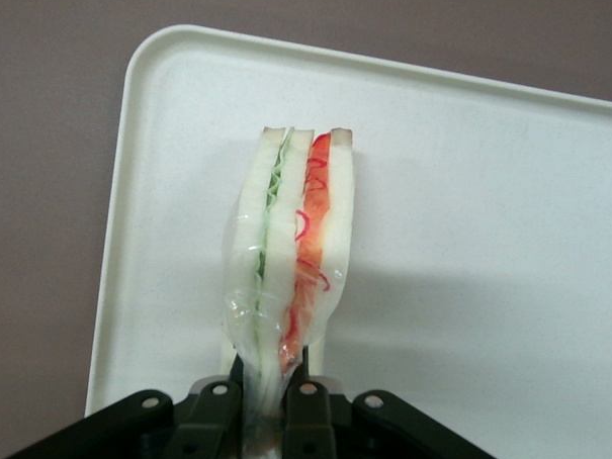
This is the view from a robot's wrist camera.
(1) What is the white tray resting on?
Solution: The tray is on a plain brownish-grey surface.
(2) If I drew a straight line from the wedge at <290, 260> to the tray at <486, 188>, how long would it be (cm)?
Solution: 15 cm.
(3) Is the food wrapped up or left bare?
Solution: It looks wrapped in clear plastic.
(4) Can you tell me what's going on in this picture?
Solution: A black gripper is holding a layered sandwich in clear wrap over a white tray on a brownish surface.
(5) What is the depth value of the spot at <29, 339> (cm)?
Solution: 24 cm.
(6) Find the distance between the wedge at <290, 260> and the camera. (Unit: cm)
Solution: 14 cm.
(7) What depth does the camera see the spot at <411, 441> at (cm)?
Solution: 9 cm.
